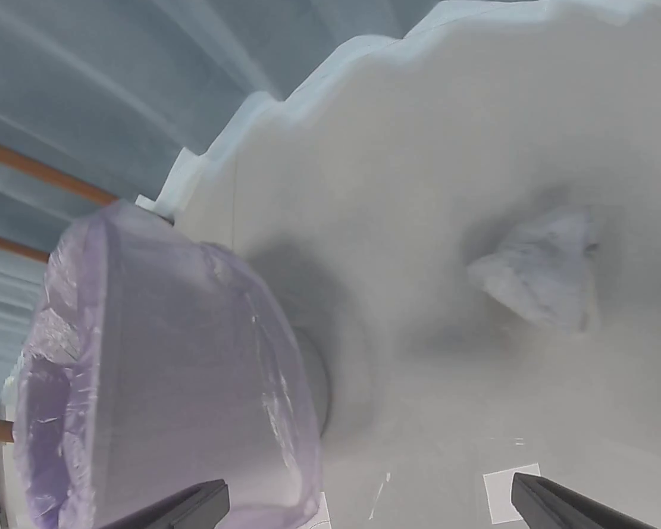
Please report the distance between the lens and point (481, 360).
Approximately 24.7 centimetres.
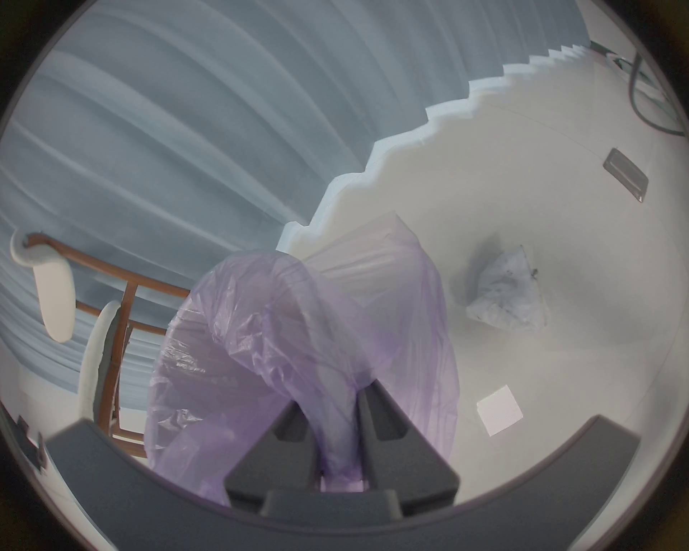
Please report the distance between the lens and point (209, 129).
Approximately 26.0 centimetres.
